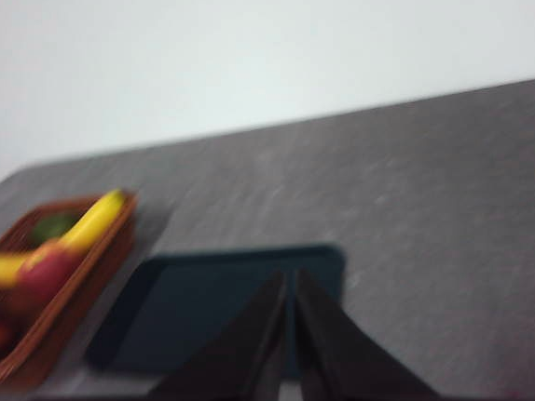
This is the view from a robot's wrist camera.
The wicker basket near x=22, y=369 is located 406 millimetres from the end effector's fingertips.
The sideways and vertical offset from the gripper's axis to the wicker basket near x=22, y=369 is 254 millimetres to the left and 241 millimetres down.
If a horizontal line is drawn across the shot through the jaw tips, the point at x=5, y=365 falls below it.
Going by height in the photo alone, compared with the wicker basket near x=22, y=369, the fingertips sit higher.
